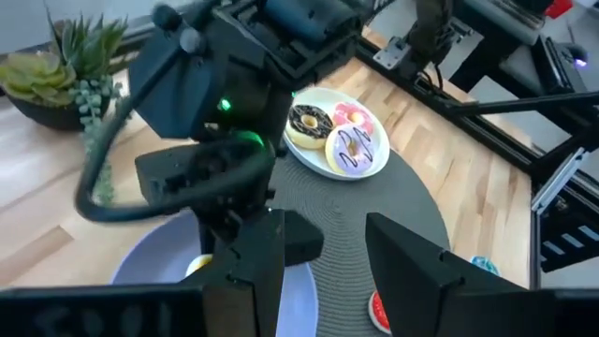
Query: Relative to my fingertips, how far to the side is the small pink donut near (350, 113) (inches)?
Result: My estimate is 2.7 in to the right.
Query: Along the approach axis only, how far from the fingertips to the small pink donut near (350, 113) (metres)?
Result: Still 0.410 m.
